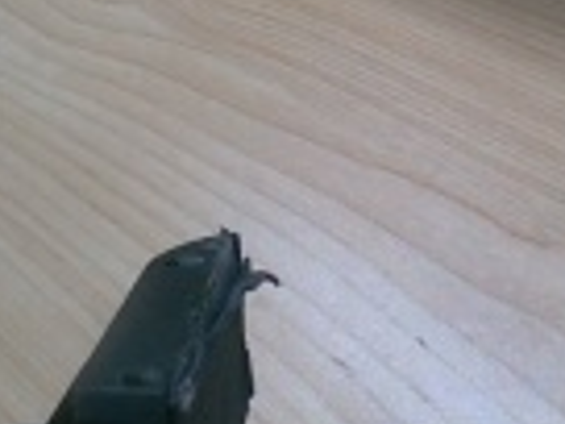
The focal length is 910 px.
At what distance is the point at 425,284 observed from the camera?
193 millimetres

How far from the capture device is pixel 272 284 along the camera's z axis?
20.5cm

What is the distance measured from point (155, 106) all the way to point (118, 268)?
0.052 meters

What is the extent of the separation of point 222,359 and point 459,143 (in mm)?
139

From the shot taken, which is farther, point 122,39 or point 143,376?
point 122,39

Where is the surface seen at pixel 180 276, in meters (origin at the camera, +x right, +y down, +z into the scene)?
(-0.010, 0.007, 0.093)

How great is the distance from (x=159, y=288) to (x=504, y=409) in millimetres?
102

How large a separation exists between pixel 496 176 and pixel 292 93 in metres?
0.062

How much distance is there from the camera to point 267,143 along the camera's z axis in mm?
231

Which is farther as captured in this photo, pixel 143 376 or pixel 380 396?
pixel 380 396

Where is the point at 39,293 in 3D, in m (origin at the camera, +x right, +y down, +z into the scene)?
(-0.058, 0.020, 0.224)

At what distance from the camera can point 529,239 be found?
19.2 cm

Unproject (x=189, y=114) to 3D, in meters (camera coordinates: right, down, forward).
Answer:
(-0.024, -0.026, 0.245)

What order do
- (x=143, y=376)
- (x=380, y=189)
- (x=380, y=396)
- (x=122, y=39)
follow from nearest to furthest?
(x=143, y=376)
(x=380, y=396)
(x=380, y=189)
(x=122, y=39)

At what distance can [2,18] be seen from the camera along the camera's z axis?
29.6 centimetres

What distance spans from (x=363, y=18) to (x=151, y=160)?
0.226 feet

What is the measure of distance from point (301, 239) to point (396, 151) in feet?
0.105

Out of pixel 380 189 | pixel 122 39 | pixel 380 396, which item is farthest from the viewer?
pixel 122 39

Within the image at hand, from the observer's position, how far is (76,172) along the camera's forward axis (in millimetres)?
245

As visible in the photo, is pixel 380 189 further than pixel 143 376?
Yes

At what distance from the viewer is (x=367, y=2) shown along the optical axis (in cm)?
25.2

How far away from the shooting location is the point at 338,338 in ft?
0.628

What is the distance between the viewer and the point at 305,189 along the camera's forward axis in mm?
219
